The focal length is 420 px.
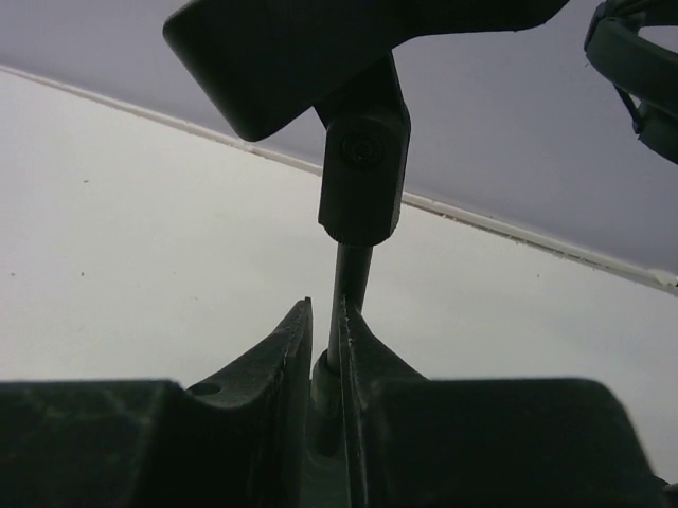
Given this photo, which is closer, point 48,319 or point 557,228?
point 48,319

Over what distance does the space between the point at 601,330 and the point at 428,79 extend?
0.951ft

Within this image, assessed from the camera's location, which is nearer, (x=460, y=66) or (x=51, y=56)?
(x=460, y=66)

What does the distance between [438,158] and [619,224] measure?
0.657 ft

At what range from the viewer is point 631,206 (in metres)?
0.409

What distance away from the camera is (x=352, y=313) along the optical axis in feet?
0.426

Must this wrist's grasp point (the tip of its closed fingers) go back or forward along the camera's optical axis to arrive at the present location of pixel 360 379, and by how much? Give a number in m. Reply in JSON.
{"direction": "back", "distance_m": 0.070}

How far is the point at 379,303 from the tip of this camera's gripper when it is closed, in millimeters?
247

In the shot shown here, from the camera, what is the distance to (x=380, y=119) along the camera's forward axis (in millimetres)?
110

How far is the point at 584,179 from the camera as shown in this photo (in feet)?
1.331

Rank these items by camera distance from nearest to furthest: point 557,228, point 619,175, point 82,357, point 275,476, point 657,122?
1. point 275,476
2. point 657,122
3. point 82,357
4. point 619,175
5. point 557,228

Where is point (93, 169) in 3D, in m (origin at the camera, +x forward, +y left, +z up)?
(0.463, 0.279, 0.097)

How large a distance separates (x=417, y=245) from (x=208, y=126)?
0.306m

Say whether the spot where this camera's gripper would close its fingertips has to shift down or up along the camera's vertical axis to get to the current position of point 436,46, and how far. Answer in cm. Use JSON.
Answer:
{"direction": "up", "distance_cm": 20.4}

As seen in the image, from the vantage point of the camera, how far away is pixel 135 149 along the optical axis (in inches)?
19.29

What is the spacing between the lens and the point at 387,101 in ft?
0.365

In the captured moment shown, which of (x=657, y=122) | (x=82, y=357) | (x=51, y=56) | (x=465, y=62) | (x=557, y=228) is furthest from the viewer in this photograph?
(x=51, y=56)

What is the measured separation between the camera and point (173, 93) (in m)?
0.510

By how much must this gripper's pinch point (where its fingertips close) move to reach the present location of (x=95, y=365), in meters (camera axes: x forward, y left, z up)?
(0.182, 0.192, -0.068)

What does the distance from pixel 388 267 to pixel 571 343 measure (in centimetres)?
18.4

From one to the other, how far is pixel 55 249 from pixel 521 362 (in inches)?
17.56

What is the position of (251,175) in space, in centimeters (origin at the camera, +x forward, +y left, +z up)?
(48.0, 10.4, 9.4)

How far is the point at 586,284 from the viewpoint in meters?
0.428

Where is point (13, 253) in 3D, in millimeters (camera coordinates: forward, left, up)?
(387, 310, 3)

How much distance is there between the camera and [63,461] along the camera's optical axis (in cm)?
3.0

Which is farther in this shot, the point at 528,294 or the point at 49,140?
the point at 49,140

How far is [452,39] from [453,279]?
0.219m
